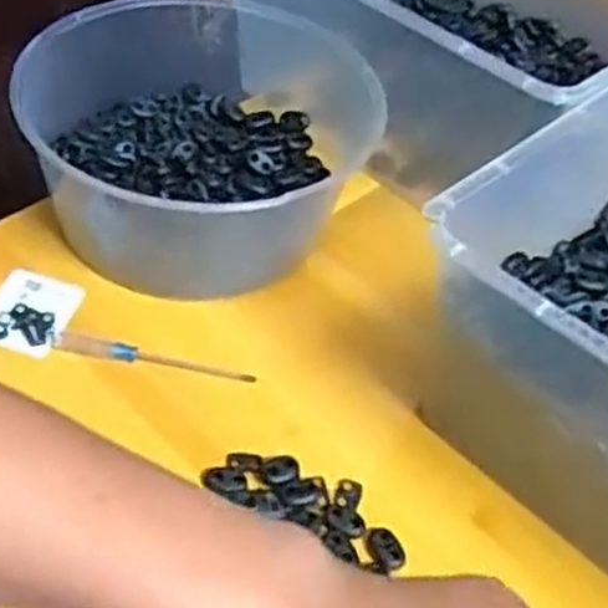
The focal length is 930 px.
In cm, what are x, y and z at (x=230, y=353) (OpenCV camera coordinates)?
(-4.4, 2.9, 55.0)

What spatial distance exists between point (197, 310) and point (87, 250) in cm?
8.1

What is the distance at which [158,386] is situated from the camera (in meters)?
0.526

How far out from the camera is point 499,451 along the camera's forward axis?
51.9 cm

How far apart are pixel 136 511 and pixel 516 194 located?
0.283 meters

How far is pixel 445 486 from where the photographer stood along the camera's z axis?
1.681 ft

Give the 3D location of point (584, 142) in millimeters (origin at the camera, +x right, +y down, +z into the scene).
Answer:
(158, -93, 549)

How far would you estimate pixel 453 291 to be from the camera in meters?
0.480

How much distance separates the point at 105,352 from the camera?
0.532m

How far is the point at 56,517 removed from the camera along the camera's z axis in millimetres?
304

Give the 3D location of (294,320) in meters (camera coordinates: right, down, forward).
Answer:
(-0.007, 0.009, 0.572)

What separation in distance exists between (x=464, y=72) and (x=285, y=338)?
0.260 meters

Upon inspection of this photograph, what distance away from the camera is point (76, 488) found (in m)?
0.308

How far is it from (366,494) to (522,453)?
3.31 inches

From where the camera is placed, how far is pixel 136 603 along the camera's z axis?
12.17 inches

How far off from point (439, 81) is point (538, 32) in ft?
0.609

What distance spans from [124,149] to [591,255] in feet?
0.986

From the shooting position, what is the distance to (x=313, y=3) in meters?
0.644
